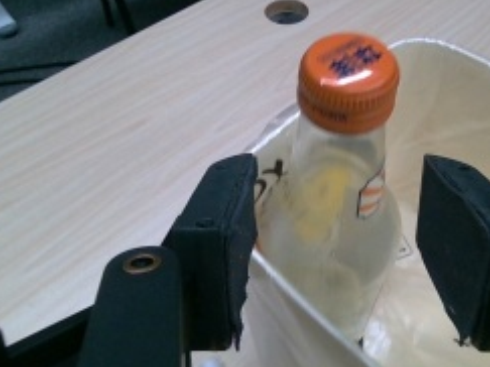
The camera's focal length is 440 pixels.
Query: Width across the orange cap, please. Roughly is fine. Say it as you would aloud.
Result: Three centimetres
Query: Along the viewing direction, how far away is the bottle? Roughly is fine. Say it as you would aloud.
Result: Fifteen centimetres
